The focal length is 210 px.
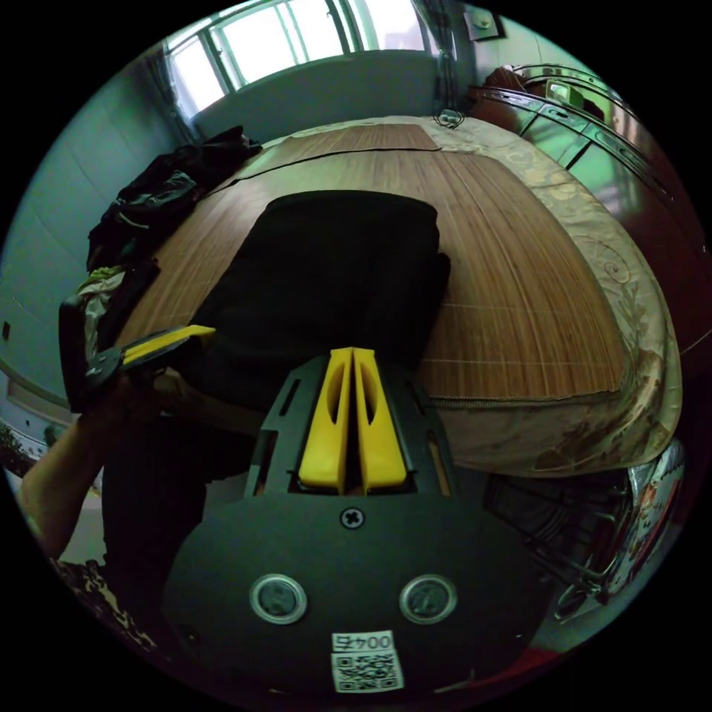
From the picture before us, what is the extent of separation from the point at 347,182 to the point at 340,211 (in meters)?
0.246

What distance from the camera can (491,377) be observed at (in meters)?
0.167

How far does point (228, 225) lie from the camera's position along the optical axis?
37.6 centimetres

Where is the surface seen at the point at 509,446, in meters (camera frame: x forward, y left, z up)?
(0.179, -0.172, -0.095)

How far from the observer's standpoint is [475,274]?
0.213m

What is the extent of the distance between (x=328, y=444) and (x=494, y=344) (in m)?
0.190

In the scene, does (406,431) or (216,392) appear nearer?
(406,431)

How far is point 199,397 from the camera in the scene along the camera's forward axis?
0.785 ft

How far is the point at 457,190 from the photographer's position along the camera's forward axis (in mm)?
294

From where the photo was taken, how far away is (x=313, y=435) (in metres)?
0.071

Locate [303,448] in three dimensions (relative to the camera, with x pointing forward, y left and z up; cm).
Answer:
(6.8, 1.8, -3.1)

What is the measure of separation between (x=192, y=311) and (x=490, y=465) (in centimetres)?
50.5

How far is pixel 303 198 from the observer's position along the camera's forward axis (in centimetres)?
23.0

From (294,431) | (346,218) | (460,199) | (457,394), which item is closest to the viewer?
(294,431)

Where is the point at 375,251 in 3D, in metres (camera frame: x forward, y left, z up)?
(0.190, -0.022, 0.109)

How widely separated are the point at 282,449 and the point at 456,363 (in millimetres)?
168

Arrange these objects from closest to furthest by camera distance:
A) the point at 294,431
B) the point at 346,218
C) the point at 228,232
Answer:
the point at 294,431, the point at 346,218, the point at 228,232

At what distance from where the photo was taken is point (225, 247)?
0.334m

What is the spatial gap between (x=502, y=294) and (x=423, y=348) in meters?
0.125

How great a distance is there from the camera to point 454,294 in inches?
8.15

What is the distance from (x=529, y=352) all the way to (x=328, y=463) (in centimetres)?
21.8

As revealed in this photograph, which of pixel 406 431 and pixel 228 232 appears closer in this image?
pixel 406 431

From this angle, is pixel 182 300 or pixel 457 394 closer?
pixel 457 394
